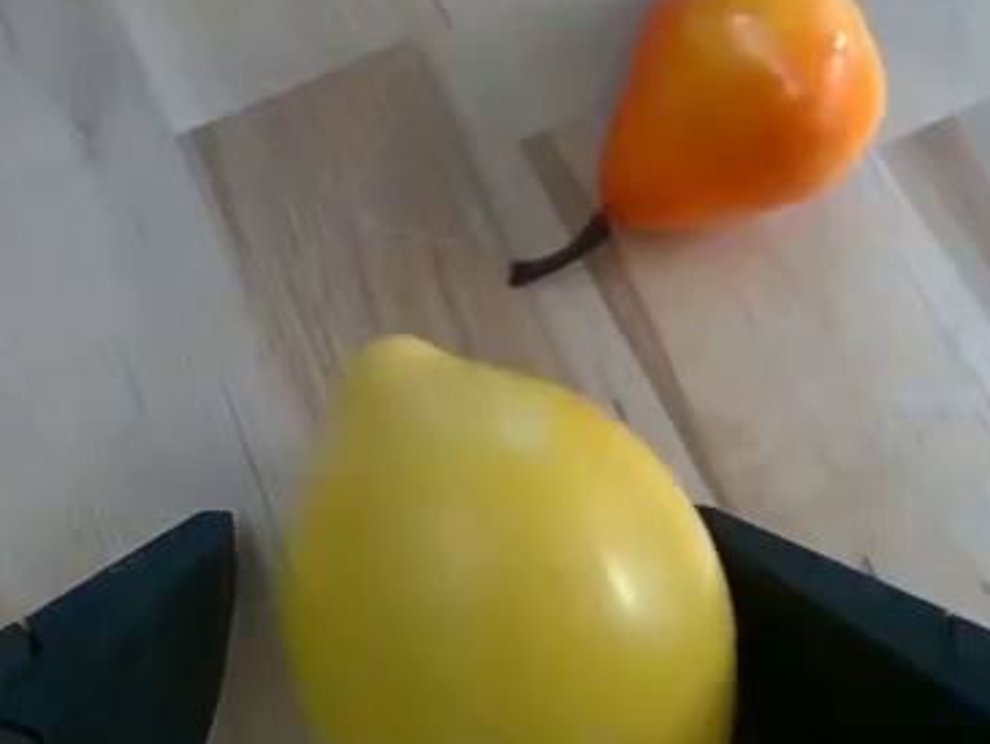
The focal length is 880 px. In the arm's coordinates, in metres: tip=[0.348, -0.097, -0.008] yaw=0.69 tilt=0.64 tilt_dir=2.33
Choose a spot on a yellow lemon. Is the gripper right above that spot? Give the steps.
Yellow lemon: pixel (505, 590)
Going straight down, the gripper lands at: (473, 540)
Gap right in the image ≈ 0.001 m
Gap up in the image ≈ -0.008 m
Image right, in the arm's axes = (cos(yaw), sin(yaw)) = (cos(0.69), sin(0.69)) = (0.771, 0.637)
Image up, in the arm's axes = (-sin(yaw), cos(yaw)) = (-0.637, 0.771)
Move = gap right × image right + gap up × image up = 0.001 × (0.771, 0.637) + (-0.008) × (-0.637, 0.771) = (0.006, -0.006) m
Goal = tip + move = (0.348, -0.097) + (0.006, -0.006) = (0.354, -0.103) m
Length of the move = √(0.006² + (-0.006)²) = 0.008 m
Lined up (within 0.02 m)? 0.008 < 0.02, so yes
